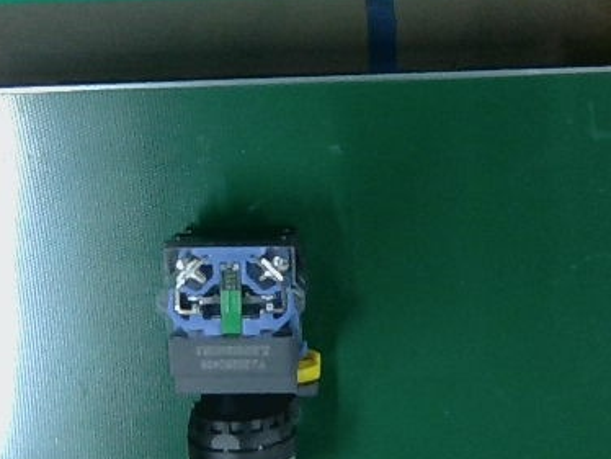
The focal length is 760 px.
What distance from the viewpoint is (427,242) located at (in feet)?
0.695

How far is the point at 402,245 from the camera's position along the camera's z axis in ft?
0.697

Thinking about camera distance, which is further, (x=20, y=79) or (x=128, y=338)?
(x=20, y=79)

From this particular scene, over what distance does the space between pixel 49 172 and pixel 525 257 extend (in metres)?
0.134

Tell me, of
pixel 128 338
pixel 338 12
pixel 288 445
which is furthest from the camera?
pixel 338 12

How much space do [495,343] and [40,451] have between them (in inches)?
5.43

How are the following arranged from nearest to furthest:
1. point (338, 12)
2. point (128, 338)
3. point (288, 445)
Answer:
1. point (288, 445)
2. point (128, 338)
3. point (338, 12)

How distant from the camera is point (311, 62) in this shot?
0.887 ft

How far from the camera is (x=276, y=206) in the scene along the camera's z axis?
0.693 ft

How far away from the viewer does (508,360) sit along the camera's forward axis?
0.714 ft

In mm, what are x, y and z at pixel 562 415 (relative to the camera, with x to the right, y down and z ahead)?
(75, 55, 220)

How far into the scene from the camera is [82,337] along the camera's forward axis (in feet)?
0.721

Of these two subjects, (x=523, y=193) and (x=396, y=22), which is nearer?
(x=523, y=193)

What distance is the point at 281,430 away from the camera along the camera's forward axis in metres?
0.196

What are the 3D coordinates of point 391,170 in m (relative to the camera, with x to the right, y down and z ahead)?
(0.024, -0.016, 0.208)

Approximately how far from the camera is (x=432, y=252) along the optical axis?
0.212 meters

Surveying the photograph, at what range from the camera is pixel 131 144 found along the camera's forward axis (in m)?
0.209

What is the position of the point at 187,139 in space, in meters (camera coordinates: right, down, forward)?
(-0.032, -0.024, 0.209)

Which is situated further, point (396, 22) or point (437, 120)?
point (396, 22)

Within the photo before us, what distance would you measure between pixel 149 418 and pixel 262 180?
7.8 cm

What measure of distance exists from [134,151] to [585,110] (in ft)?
0.403

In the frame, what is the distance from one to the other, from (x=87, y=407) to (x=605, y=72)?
0.173 meters

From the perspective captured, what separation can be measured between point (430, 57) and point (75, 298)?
14.5cm
